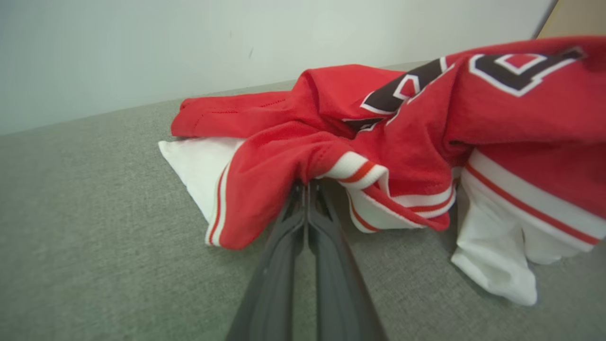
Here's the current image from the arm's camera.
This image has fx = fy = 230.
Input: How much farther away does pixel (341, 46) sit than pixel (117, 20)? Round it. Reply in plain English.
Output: The camera's distance to pixel (341, 46) is greater than its distance to pixel (117, 20) by 21 centimetres.
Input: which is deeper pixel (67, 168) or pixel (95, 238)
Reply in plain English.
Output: Out of pixel (67, 168) and pixel (95, 238), the one further from the camera is pixel (67, 168).
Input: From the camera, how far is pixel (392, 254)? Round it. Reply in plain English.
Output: The z-distance from the camera to pixel (392, 254) is 13 centimetres.
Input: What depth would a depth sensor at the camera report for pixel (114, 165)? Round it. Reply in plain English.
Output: Looking through the camera, pixel (114, 165) is about 16 centimetres away.
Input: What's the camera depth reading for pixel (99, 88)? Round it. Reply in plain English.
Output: In this image, the depth of pixel (99, 88) is roughly 33 centimetres.
